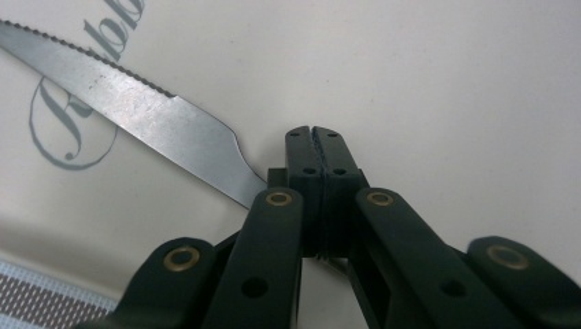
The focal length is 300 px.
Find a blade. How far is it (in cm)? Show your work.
Pixel: (170, 125)
Edges: (120, 125), (147, 81)
Size in pixels = sqrt((147 - 120)^2 + (125 - 81)^2) = 52 px
Real size ≈ 1.9 cm
Depth = focal length * real size / size in pixels = 300 * 1.9 / 52 = 11.0 cm
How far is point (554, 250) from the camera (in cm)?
12.1
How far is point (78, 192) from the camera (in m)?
0.10
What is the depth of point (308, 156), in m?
0.09
